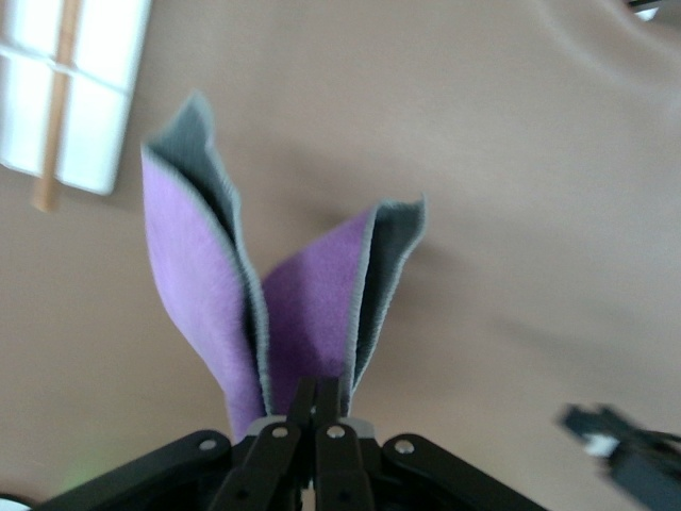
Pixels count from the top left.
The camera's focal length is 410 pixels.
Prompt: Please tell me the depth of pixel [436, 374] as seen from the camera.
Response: 65.0 centimeters

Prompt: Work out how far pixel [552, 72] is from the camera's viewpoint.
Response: 51.4 centimeters

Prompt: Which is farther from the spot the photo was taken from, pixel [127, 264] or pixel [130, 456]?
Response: pixel [130, 456]

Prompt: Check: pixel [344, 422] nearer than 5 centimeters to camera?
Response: no

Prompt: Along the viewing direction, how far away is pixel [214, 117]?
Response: 45.4 centimeters

